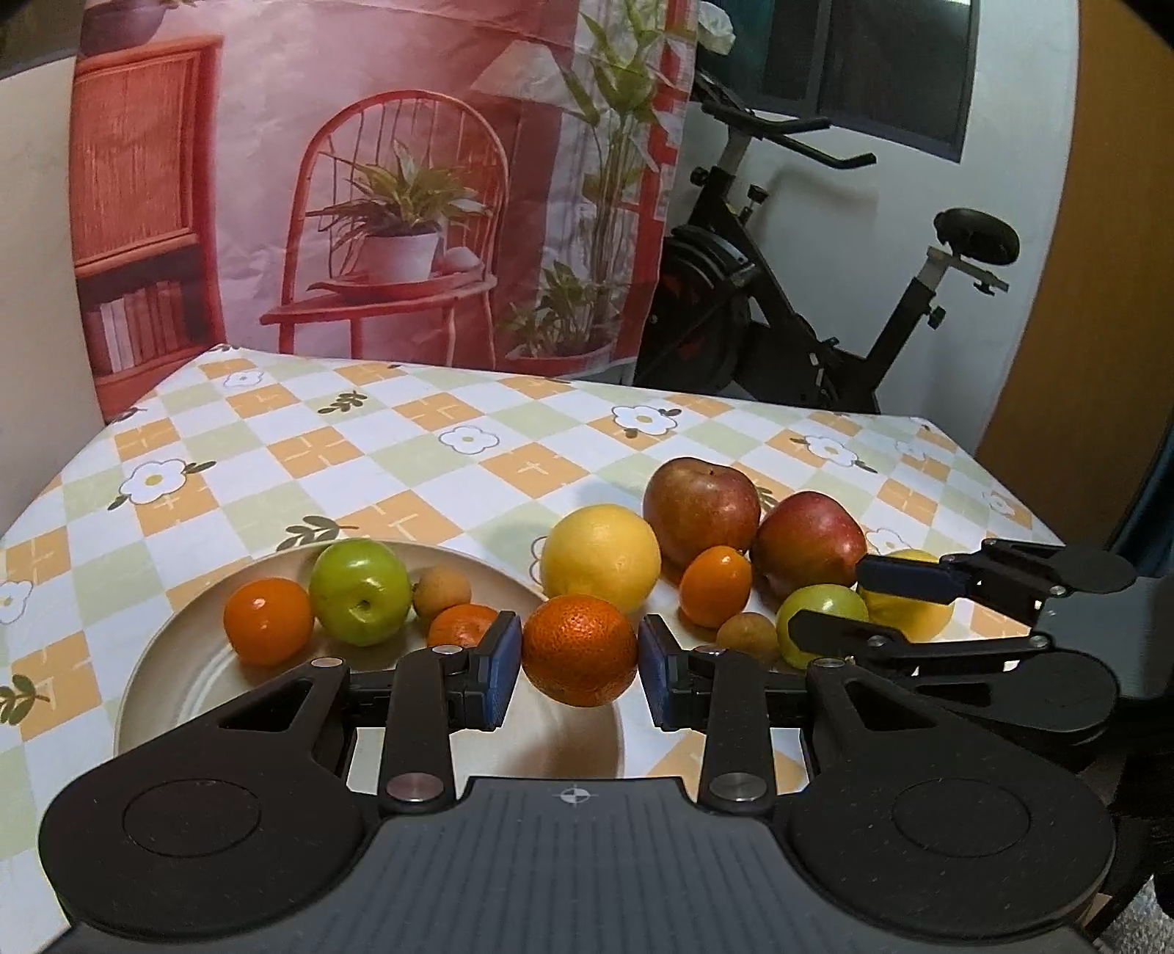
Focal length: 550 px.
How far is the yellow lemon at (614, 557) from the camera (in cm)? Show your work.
Physical size ≈ 5.4 cm
Edges: (545, 543), (660, 567)
Size in the image = sqrt((660 - 545)^2 + (567 - 543)^2) = 117 px
Depth = focal length * physical size / size in the image = 550 * 5.4 / 117 = 25.4 cm
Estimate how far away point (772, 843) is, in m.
0.05
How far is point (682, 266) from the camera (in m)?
1.33
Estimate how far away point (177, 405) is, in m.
0.38
